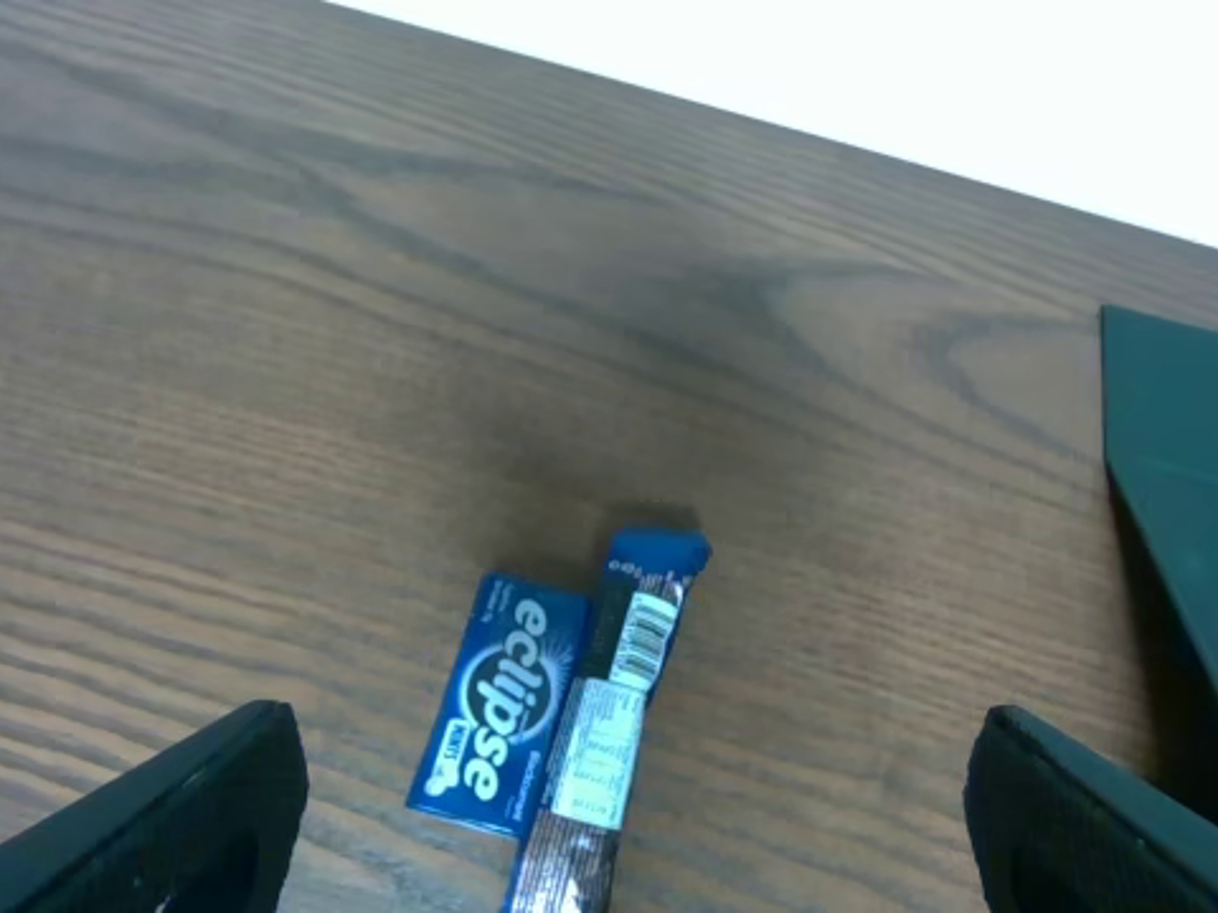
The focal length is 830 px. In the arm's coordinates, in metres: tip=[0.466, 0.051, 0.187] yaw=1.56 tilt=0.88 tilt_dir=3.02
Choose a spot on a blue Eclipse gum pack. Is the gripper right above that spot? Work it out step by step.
Blue Eclipse gum pack: at (480, 772)
Spot straight below the gripper: (553, 792)
Gap right in the image ≈ -0.022 m
Gap up in the image ≈ 0.006 m
Image right, in the arm's axes = (cos(yaw), sin(yaw)) = (cos(1.56), sin(1.56)) = (0.011, 1.000)
Image up, in the arm's axes = (-sin(yaw), cos(yaw)) = (-1.000, 0.011)
Move = gap right · image right + gap up · image up = -0.022 · (0.011, 1.000) + 0.006 · (-1.000, 0.011) = (-0.006, -0.022) m
Target = tip + move = (0.466, 0.051) + (-0.006, -0.022) = (0.460, 0.029) m
Length of the move = √((-0.006)² + (-0.022)²) = 0.023 m
Lined up (within 0.02 m)? 0.023 ≥ 0.02, so no
